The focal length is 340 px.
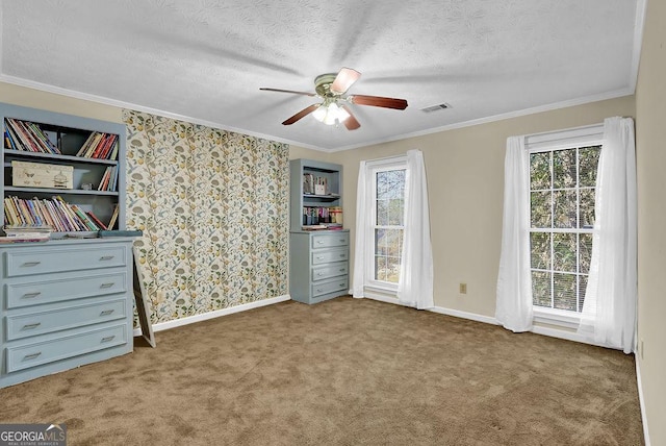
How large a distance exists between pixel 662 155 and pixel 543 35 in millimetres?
1204

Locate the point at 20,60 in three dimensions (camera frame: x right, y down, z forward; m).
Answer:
(-2.31, -1.19, 2.49)

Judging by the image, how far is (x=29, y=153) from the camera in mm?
2736

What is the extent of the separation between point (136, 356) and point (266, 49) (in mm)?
2745

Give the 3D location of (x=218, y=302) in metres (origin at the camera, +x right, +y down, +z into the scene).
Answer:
(-1.43, 0.99, 4.20)

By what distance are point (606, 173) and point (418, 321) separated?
2353 millimetres

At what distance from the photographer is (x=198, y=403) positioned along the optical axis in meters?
2.20

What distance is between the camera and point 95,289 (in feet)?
9.30

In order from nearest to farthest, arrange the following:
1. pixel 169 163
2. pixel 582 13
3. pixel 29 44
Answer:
pixel 582 13, pixel 29 44, pixel 169 163

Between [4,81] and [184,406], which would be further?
[4,81]

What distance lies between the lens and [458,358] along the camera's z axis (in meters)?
2.91

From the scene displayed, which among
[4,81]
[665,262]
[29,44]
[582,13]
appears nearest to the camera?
[665,262]

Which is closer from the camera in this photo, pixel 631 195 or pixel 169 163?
pixel 631 195

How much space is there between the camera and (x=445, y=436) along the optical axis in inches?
73.9

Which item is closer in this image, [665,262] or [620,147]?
[665,262]

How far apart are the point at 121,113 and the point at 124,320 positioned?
204 centimetres

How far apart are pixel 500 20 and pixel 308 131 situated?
111 inches

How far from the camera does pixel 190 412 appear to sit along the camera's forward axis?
2.10m

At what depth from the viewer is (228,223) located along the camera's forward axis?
14.0 ft

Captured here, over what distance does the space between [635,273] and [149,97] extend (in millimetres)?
4669

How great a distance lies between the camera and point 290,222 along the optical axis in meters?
5.02

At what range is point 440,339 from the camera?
3.38m

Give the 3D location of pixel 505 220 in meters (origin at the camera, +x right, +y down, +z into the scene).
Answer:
(1.86, -0.03, 3.64)
